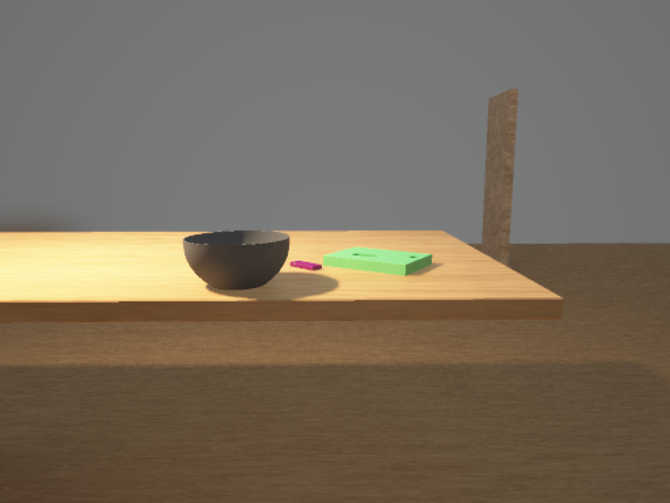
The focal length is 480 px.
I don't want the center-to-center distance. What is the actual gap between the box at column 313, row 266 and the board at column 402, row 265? 2.2cm
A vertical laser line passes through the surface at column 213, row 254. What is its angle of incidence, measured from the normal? 84°
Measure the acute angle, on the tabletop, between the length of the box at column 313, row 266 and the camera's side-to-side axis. 45°
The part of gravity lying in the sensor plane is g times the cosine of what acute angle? 10°
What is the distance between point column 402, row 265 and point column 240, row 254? 26.2cm
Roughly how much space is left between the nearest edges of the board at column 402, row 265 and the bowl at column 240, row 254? 10.8cm
